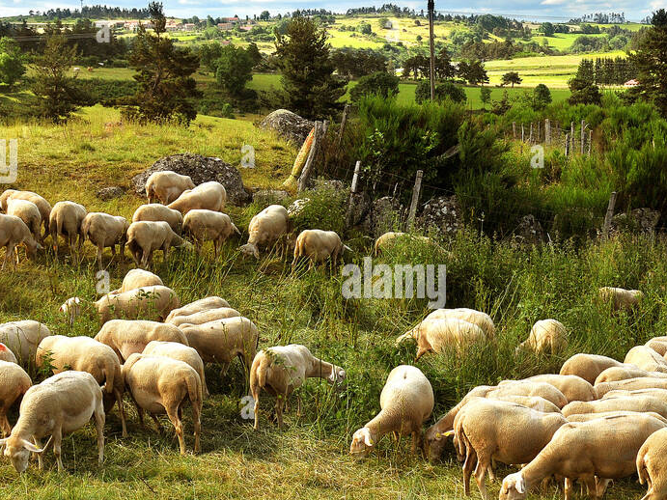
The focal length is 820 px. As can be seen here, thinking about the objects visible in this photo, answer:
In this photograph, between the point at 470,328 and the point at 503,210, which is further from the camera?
the point at 503,210

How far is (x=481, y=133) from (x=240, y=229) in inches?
240

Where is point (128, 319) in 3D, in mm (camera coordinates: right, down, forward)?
(-2613, 911, 10723)

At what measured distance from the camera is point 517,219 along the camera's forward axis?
16.8 m

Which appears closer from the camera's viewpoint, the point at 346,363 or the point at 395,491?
the point at 395,491

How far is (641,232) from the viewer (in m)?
15.9

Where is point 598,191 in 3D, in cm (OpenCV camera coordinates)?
(548, -121, 1678)

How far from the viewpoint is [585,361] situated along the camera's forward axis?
30.9 ft

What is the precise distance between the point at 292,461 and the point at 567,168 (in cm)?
1280

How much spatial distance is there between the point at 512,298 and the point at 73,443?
22.1 feet

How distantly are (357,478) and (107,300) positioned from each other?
192 inches

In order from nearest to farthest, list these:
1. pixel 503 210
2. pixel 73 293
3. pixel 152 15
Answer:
pixel 73 293 < pixel 503 210 < pixel 152 15

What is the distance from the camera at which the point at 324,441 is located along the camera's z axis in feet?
29.0

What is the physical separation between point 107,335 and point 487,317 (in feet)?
15.8

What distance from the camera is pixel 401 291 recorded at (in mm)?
13037

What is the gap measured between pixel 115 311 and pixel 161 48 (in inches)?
1485

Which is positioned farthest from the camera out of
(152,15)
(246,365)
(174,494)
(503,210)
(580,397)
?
(152,15)

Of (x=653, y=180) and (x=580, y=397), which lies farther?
(x=653, y=180)

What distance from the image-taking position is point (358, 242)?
1557 cm

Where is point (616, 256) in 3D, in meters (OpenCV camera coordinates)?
(4.67, 0.10, 13.32)

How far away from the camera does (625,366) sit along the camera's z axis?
30.1 ft

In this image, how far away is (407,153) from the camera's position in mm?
18097

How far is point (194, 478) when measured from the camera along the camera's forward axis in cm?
768
